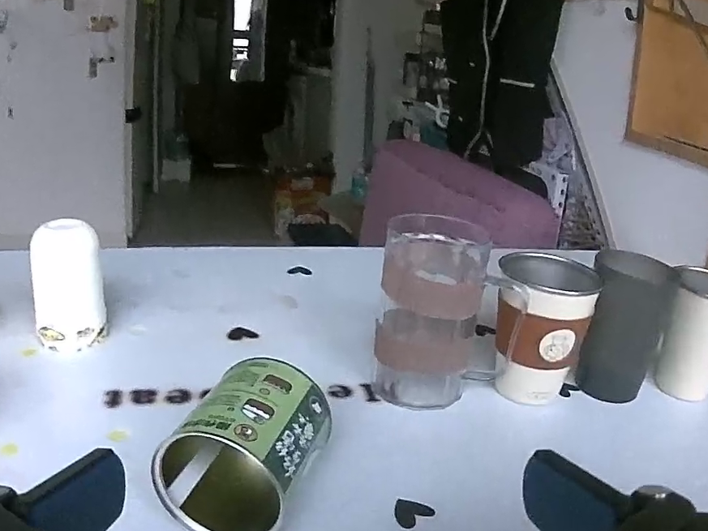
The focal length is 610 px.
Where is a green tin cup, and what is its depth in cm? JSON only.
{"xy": [243, 443], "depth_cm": 27.4}
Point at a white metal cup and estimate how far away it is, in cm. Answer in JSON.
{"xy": [700, 331], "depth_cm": 43.2}
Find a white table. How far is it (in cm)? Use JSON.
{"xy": [487, 476], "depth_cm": 37.0}
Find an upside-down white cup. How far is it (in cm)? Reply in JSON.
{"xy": [68, 284], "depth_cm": 45.7}
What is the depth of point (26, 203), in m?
2.72
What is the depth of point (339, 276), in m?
0.68
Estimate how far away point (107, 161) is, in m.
2.73
